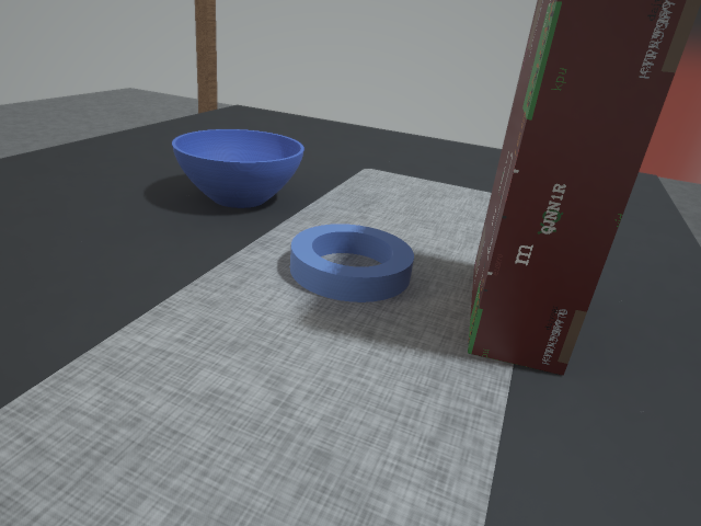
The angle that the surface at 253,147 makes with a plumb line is 24°.
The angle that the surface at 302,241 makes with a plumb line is 90°.
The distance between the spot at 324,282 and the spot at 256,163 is 18.2 cm.
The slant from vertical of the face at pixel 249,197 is 42°.
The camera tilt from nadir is 63°.
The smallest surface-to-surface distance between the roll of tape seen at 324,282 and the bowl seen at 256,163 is 9.3 cm.
